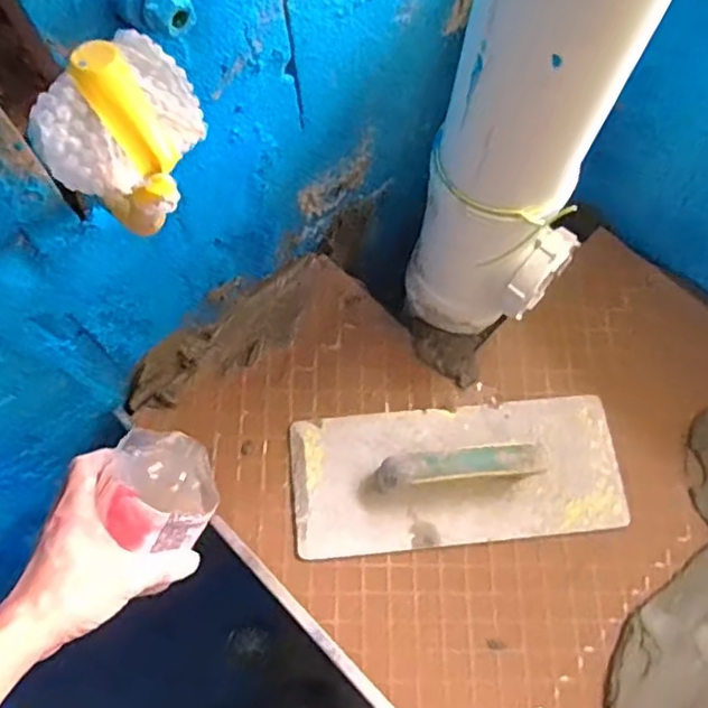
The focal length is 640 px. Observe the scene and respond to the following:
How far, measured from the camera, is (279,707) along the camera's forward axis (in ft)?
3.957

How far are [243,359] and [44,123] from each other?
448 millimetres

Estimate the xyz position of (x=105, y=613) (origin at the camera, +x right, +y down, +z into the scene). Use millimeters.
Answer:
(-176, 184, 457)

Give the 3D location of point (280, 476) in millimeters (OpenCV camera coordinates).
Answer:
(-75, 126, 662)

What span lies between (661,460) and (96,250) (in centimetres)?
59.0

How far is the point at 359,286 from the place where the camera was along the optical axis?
739mm

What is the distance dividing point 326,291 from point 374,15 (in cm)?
29.9

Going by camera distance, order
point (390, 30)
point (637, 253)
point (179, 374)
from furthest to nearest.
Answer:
point (637, 253)
point (179, 374)
point (390, 30)

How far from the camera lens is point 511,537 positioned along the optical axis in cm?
64.5

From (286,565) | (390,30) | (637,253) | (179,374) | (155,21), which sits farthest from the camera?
(637,253)

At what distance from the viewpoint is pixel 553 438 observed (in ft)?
2.227

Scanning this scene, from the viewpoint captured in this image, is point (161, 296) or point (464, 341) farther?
point (464, 341)

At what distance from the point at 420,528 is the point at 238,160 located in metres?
0.390

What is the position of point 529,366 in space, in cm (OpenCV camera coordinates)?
(19.4, 1.4, 71.4)

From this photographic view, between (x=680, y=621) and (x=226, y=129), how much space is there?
0.603 meters

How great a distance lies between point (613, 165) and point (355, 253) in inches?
12.54

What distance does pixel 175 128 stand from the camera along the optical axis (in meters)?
0.289

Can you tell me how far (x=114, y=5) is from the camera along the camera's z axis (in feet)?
1.135

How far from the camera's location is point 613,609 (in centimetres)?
62.6

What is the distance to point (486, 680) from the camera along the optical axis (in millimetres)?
604

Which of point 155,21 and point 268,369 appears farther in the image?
point 268,369

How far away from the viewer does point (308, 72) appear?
1.693 ft
